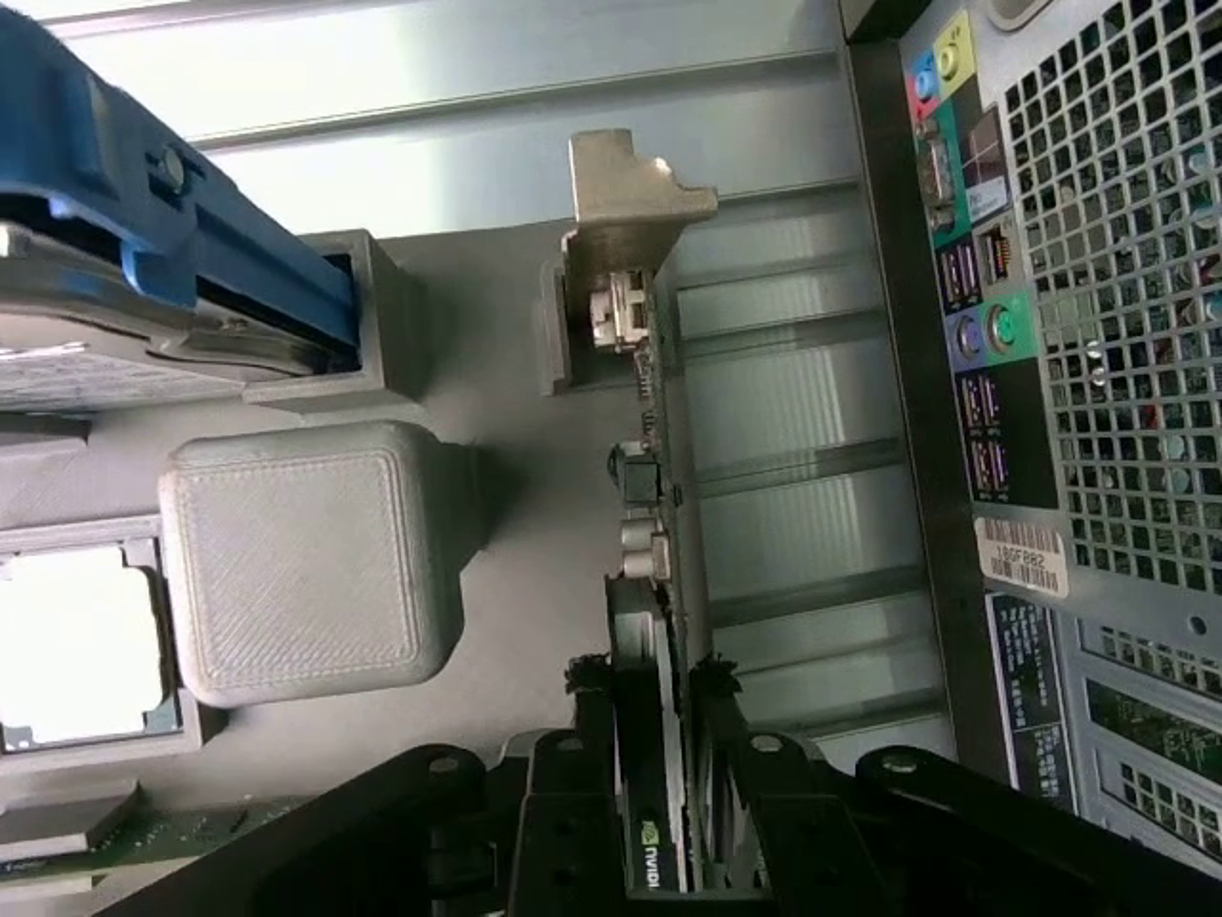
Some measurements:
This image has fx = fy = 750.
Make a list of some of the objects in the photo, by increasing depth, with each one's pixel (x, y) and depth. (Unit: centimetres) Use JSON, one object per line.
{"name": "green circuit board", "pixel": [1196, 747], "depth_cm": 17.1}
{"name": "grey plastic box", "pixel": [396, 346], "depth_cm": 19.0}
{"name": "grey plastic box", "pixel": [138, 535], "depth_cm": 20.3}
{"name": "green circuit board", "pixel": [147, 835], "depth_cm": 20.5}

